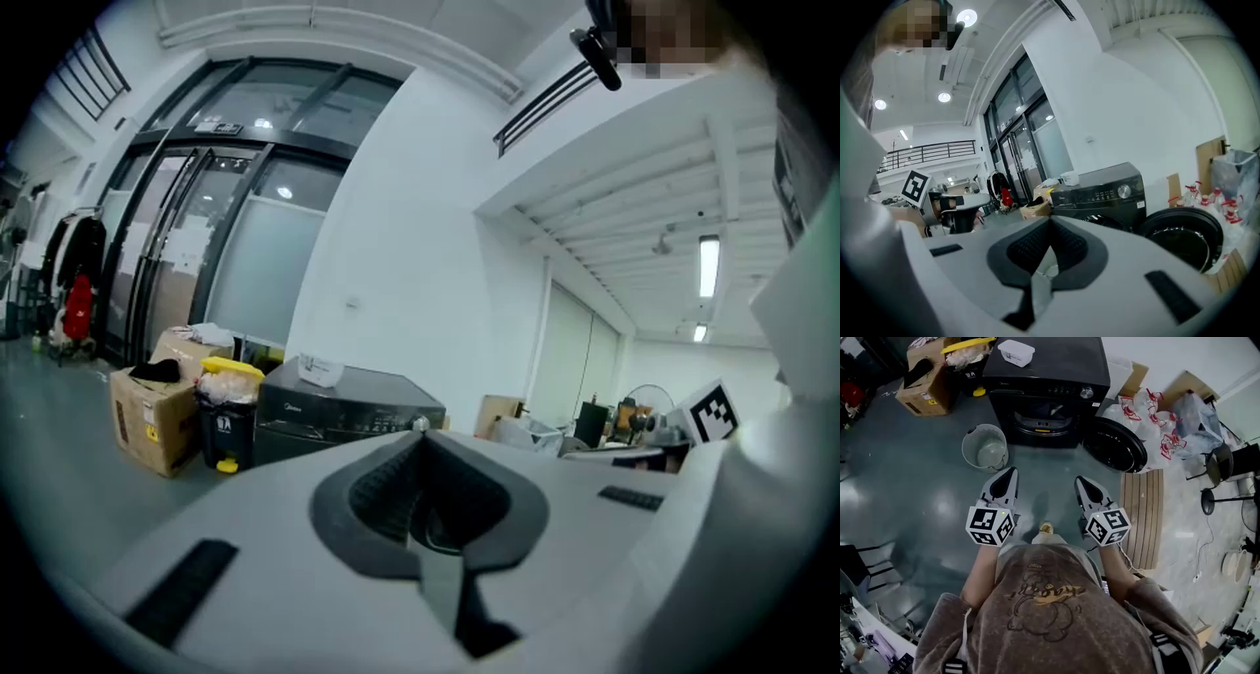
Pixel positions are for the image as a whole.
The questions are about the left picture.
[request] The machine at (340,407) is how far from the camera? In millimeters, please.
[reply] Roughly 515 millimeters.
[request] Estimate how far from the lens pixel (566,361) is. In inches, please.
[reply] Roughly 99.9 inches.
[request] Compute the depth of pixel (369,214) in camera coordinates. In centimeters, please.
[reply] Roughly 132.9 centimeters.
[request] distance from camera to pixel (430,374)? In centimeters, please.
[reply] Roughly 156.1 centimeters.
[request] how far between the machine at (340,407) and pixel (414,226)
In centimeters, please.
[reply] Roughly 143.8 centimeters.
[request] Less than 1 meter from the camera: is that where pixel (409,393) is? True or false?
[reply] True.
